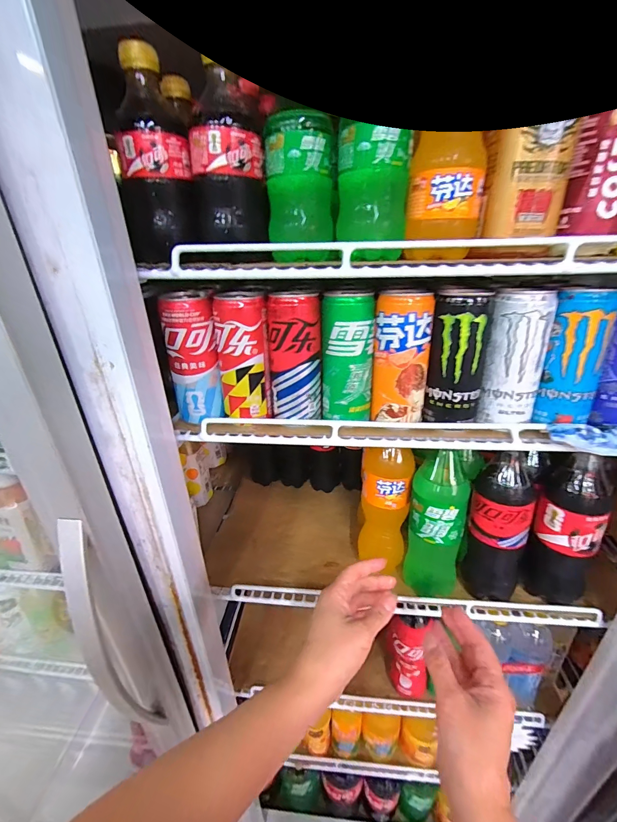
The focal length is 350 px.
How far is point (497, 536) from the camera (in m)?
0.446
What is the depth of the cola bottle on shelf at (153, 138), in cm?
30.8
